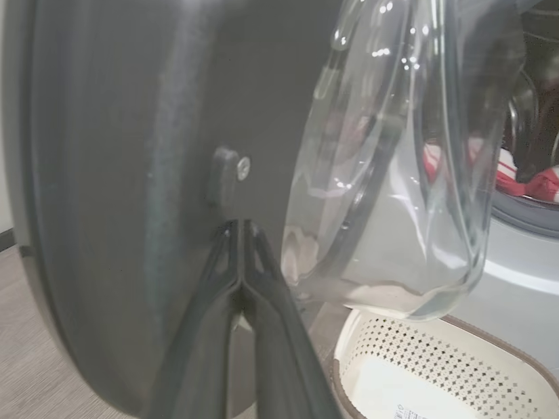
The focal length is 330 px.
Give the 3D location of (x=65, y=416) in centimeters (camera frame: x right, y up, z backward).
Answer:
(-35.0, -34.1, -50.3)

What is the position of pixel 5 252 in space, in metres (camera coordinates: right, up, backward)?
(-0.689, -0.107, -0.771)

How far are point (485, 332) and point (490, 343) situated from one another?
0.019 meters

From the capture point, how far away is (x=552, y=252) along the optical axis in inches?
19.38

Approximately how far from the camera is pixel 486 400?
1.867ft

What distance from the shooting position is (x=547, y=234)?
19.15 inches

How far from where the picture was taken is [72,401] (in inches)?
20.64

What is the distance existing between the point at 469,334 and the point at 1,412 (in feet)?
2.548

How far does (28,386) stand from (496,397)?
792mm

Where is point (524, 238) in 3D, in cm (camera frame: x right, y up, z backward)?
(35.7, -4.2, -50.5)

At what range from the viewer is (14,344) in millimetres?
586

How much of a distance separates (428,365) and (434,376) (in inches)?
0.94

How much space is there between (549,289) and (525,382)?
0.492 feet

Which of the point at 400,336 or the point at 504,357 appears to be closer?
the point at 504,357

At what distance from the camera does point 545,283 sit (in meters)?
0.509

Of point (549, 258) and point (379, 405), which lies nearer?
point (549, 258)

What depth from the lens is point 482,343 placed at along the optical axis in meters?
0.546

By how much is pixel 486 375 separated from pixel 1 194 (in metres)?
1.052

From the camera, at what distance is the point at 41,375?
549 millimetres

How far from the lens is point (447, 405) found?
596mm

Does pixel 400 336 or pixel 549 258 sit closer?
pixel 549 258
